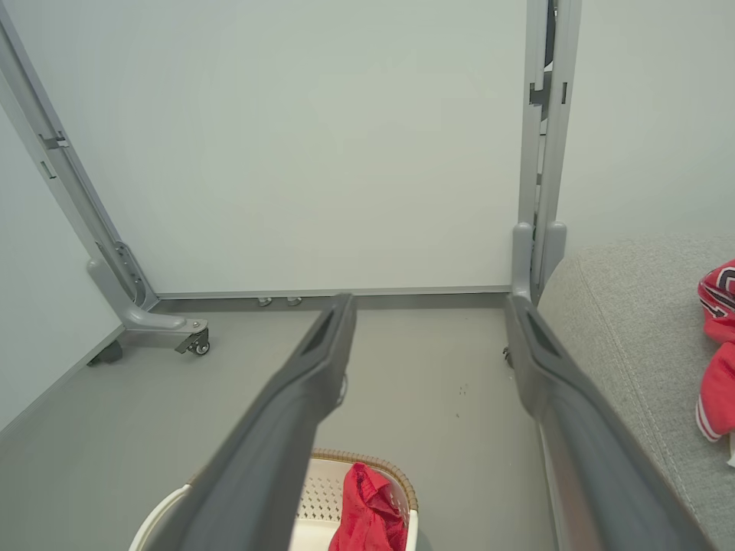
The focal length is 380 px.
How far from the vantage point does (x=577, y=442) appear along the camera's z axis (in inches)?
2.42

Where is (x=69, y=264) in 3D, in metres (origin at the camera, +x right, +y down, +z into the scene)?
(-0.616, -0.023, 0.844)

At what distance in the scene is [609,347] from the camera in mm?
325

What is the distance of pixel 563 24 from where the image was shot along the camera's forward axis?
1.849ft

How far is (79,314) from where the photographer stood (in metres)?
0.866

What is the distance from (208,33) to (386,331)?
2.250ft

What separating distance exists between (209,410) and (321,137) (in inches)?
23.28

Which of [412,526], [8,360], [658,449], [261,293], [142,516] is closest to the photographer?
[658,449]

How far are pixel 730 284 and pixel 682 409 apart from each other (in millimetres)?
104

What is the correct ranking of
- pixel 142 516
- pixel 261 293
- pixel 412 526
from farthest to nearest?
pixel 261 293, pixel 142 516, pixel 412 526

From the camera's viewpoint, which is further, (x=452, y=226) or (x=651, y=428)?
(x=452, y=226)

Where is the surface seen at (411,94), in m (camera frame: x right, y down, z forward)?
(0.080, -0.329, 0.672)

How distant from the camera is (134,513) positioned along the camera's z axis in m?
0.642

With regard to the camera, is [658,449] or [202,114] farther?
[202,114]

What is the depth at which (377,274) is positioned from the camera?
0.896 metres

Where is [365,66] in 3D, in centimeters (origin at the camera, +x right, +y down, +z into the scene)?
(-0.3, -37.2, 66.5)

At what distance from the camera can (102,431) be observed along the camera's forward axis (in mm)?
808

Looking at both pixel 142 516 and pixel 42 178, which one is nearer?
pixel 142 516

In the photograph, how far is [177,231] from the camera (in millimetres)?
948

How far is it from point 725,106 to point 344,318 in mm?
829

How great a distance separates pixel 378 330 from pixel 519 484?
45.8cm

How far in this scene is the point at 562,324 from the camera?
415mm

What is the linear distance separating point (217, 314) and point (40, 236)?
42.2 cm
